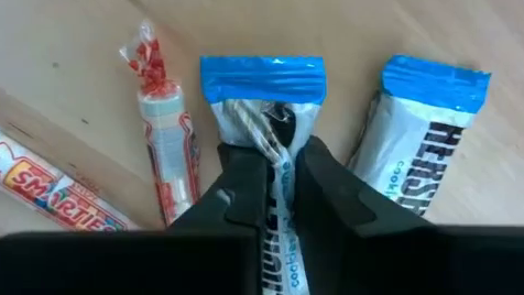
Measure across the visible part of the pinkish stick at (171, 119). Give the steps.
Physical span ≈ 1.2 cm
Endpoints: (144, 126), (189, 115)
Apparent span = √((189 - 144)² + (126 - 115)²) = 46 px
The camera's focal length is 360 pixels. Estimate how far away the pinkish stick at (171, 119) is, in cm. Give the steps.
Depth = focal length × physical span / apparent span = 360 × 1.2 / 46 = 9.4 cm
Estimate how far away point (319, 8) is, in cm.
9.6
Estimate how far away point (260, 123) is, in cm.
9.5
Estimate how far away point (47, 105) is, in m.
0.102
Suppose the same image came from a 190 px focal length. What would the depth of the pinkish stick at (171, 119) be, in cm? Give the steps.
Depth = focal length × physical span / apparent span = 190 × 1.2 / 46 = 5.0 cm
